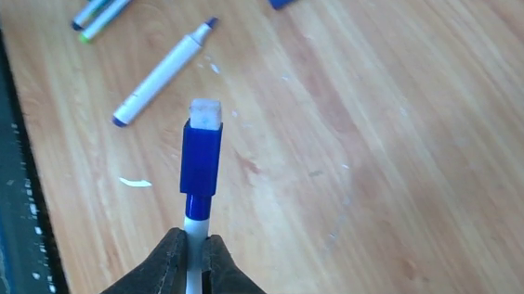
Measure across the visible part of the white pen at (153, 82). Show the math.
Actual size ≈ 11.1 cm
Edge pixels: (115, 124), (216, 17)
Apparent size = √((216 - 115)² + (124 - 17)²) = 147 px
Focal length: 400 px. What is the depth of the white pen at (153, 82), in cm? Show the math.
Distance = focal length · actual size / apparent size = 400 · 11.1 / 147 = 30.2 cm
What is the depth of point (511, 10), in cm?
18.5
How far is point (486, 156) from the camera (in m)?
0.187
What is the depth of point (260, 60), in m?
0.258
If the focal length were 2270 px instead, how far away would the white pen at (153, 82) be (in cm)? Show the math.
Distance = focal length · actual size / apparent size = 2270 · 11.1 / 147 = 171.4 cm
